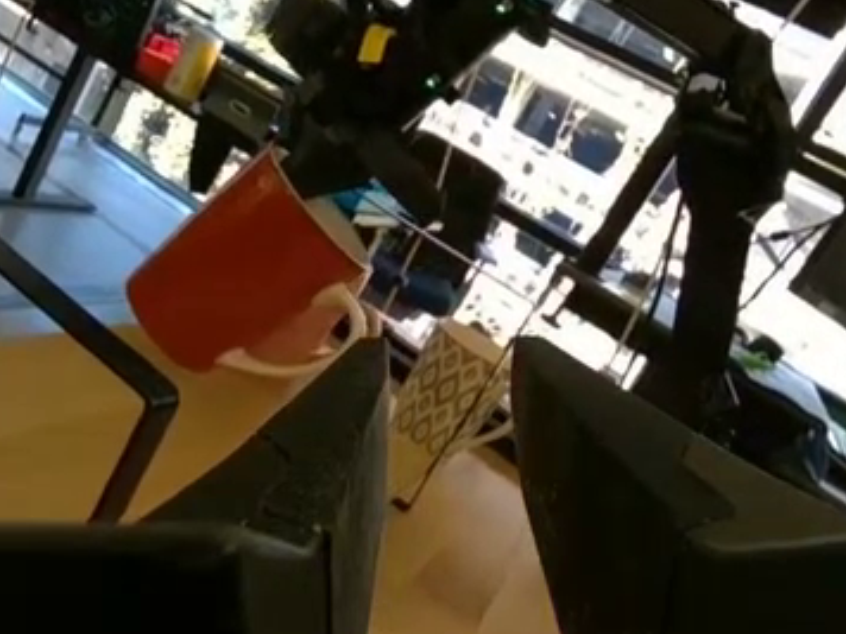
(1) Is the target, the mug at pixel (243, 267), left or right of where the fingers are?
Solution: left
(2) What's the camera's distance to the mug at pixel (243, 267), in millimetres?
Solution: 434mm
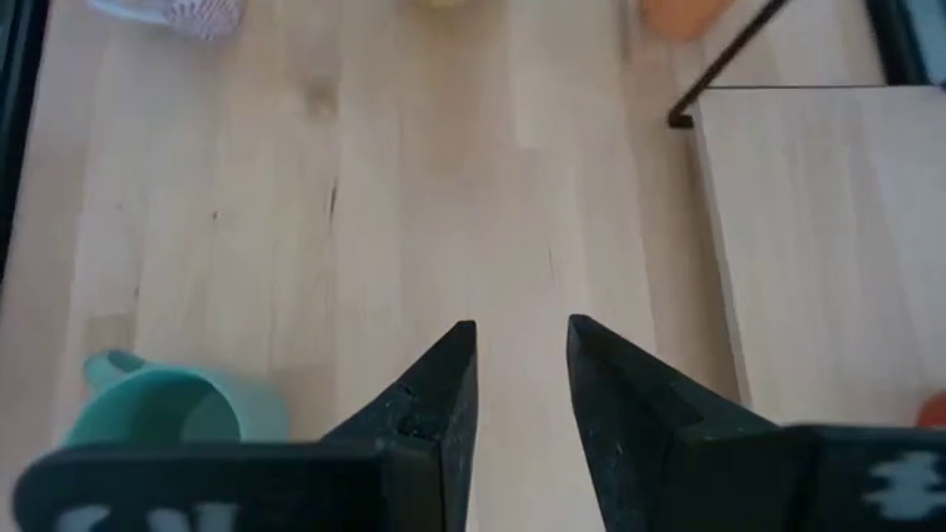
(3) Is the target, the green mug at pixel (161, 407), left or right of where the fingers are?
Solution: left
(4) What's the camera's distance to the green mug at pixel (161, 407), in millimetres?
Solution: 284mm
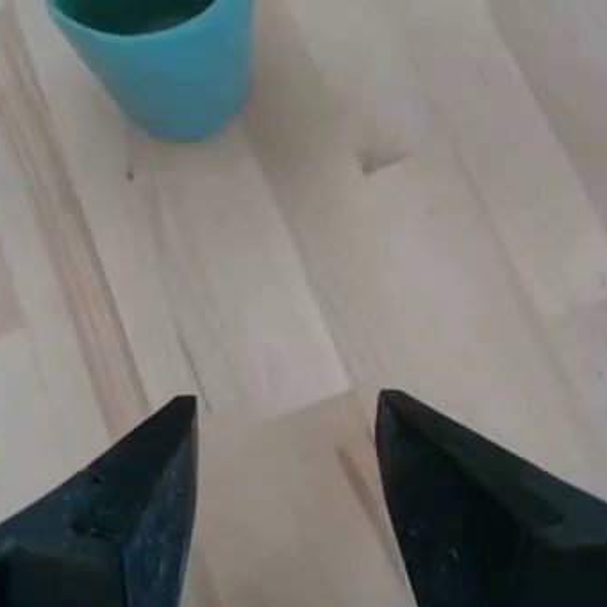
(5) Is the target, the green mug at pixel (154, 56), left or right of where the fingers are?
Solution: left
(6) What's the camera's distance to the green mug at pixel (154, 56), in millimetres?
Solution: 220mm
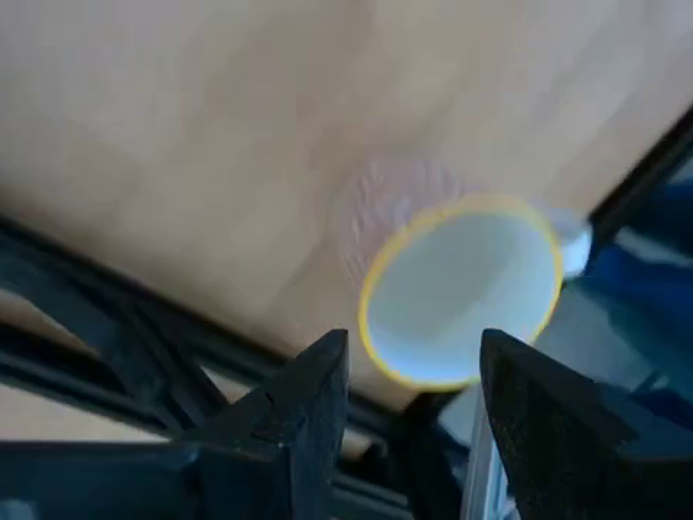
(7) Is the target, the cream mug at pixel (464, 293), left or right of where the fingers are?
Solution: right
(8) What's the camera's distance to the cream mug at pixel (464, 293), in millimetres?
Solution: 191mm
